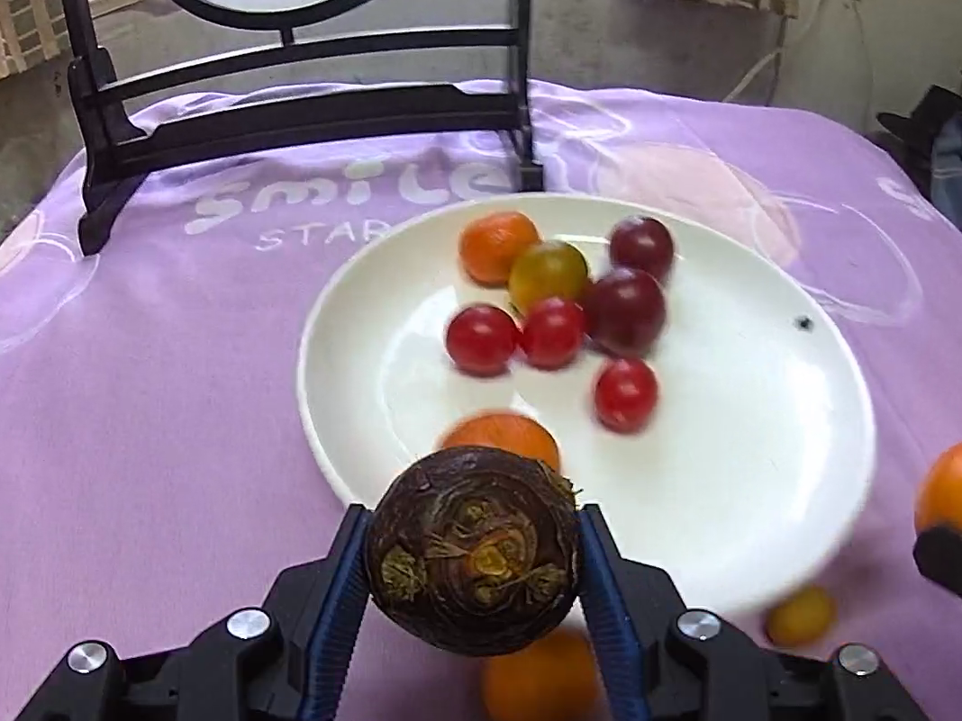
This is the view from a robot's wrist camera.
Which way the dark fruit at column 471, row 545 moves to reach the white plate at column 747, row 475, left or right in the image: right.
the depth move for the dark fruit at column 471, row 545 to reach the white plate at column 747, row 475, relative to the camera, is farther
